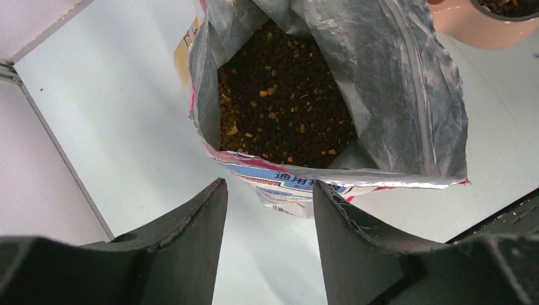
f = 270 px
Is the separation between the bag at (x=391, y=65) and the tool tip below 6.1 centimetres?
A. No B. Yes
A.
